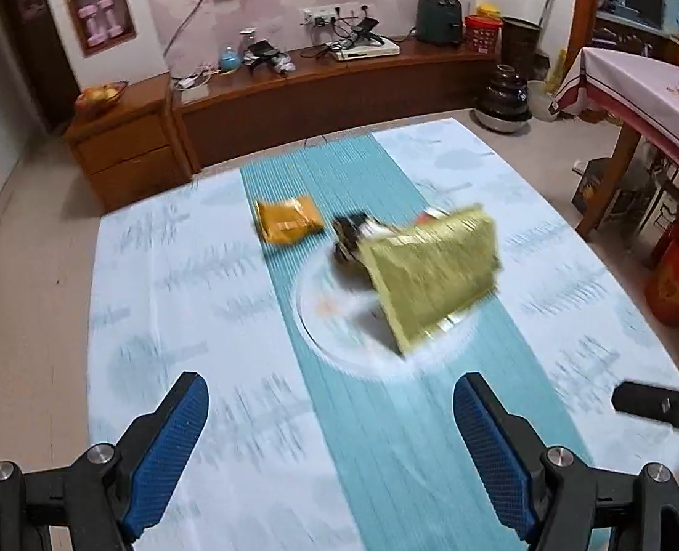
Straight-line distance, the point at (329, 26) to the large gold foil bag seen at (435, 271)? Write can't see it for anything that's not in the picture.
roughly 178.5 cm

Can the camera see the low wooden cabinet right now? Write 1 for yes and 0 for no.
1

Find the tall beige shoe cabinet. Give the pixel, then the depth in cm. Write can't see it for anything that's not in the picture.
can't see it

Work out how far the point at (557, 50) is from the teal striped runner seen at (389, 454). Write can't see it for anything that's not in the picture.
roughly 238.7 cm

